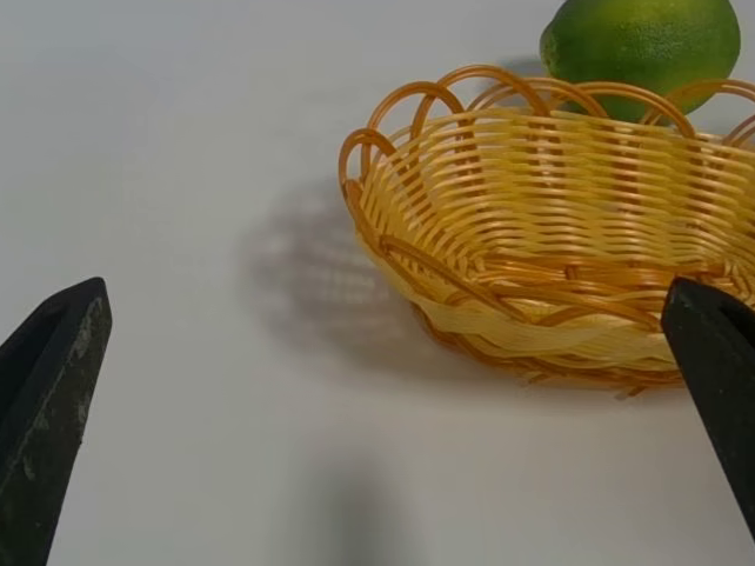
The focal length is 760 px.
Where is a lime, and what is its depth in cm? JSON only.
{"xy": [640, 32], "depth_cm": 30.1}
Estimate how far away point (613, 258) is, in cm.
26.9
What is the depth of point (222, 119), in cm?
34.5
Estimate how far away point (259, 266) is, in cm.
27.7
